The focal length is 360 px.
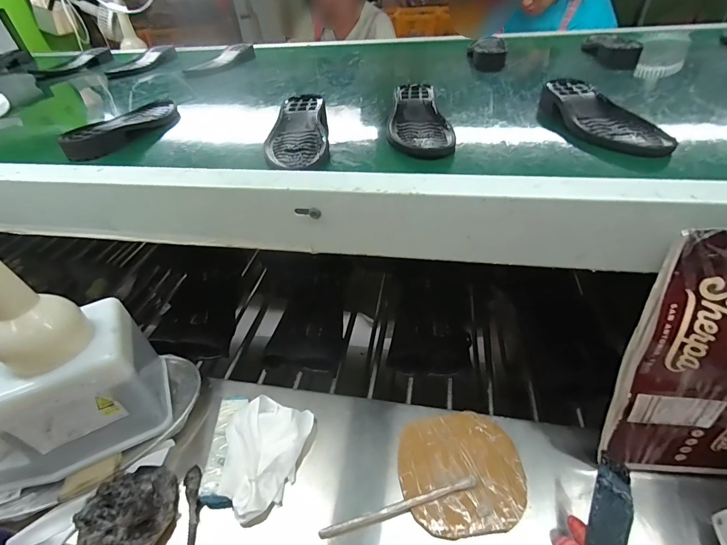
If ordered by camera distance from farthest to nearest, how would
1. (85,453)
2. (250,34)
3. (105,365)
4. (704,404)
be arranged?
(250,34) > (85,453) > (105,365) > (704,404)

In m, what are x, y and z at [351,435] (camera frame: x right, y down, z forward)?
(-0.034, 0.476, 1.066)

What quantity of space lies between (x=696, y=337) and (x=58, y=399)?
67.9 centimetres

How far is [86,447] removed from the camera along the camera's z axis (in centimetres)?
48.8

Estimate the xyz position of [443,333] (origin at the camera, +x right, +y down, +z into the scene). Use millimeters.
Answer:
(138, 105, 629)

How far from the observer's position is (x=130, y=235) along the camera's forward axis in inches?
17.86

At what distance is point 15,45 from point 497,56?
1577 mm

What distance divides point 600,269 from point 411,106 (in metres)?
0.32

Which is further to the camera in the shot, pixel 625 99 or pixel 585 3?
pixel 585 3

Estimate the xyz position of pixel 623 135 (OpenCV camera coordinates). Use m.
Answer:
(0.300, -0.158, 0.421)

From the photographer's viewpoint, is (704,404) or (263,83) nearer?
(704,404)

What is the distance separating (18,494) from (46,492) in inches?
1.69

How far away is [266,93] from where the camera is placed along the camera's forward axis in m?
0.68

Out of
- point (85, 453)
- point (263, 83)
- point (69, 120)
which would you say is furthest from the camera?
point (69, 120)

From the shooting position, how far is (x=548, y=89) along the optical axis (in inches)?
20.32

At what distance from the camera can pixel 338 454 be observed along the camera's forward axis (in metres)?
1.05

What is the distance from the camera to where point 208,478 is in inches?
18.00

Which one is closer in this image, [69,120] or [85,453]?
[85,453]

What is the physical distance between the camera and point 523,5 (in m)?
1.20

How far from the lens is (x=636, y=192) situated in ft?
1.04

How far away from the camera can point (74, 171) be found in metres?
0.44

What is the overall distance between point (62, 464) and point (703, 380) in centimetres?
76.6

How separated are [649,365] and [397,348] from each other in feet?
1.17
